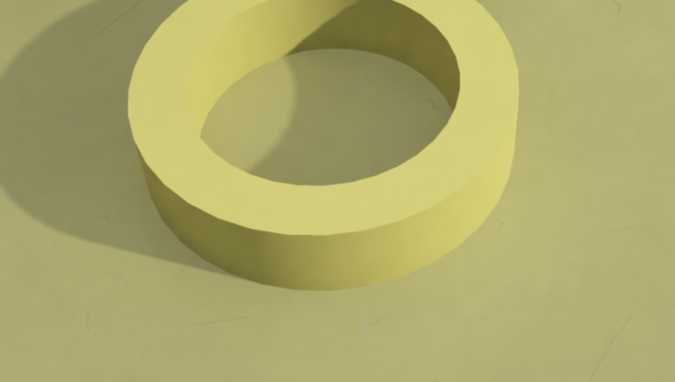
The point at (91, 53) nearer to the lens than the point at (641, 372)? nope
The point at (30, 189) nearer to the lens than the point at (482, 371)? nope
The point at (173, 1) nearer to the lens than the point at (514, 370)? nope
